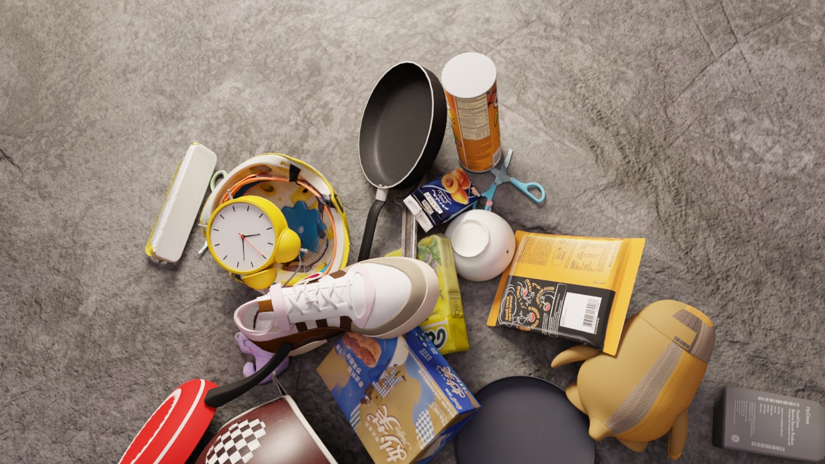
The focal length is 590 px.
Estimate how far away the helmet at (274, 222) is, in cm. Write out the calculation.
Edge pixels: (199, 222), (347, 222)
Actual size across the line of sight ≈ 23.7 cm
Size in pixels = 347 − 199 = 148 px
Depth = focal length × actual size / size in pixels = 590 × 23.7 / 148 = 94.5 cm
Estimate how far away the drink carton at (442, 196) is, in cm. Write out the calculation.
Edge pixels: (414, 218), (471, 181)
Actual size across the line of sight ≈ 10.6 cm
Size in pixels = √((471 − 414)² + (218 − 181)²) = 68 px
Depth = focal length × actual size / size in pixels = 590 × 10.6 / 68 = 92.0 cm
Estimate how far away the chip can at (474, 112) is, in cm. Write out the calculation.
Edge pixels: (462, 53), (489, 171)
Actual size across the line of sight ≈ 18.3 cm
Size in pixels = √((489 − 462)² + (171 − 53)²) = 121 px
Depth = focal length × actual size / size in pixels = 590 × 18.3 / 121 = 89.2 cm
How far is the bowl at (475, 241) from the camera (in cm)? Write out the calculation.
Edge pixels: (480, 209), (480, 281)
Actual size across the line of sight ≈ 11.1 cm
Size in pixels = 281 − 209 = 72 px
Depth = focal length × actual size / size in pixels = 590 × 11.1 / 72 = 91.0 cm
